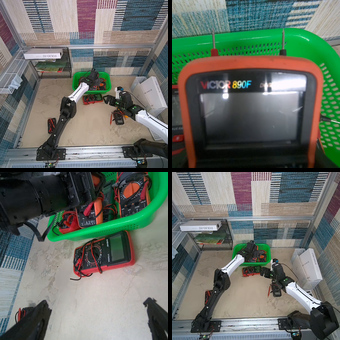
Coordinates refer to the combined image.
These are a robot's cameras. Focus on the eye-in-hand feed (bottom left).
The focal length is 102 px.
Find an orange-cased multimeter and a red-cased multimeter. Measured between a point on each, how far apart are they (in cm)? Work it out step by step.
Orange-cased multimeter: pixel (91, 215), depth ≈ 25.3 cm
Red-cased multimeter: pixel (103, 254), depth ≈ 27.7 cm
Difference across the image ≈ 9.8 cm
Depth difference = 27.7 − 25.3 = 2.4 cm
Distance = √(difference across the image² + depth difference²) = √(9.8² + 2.4²) = 10.1 cm
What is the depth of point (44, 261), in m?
0.514
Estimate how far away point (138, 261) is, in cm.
25.2
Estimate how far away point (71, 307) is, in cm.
33.0
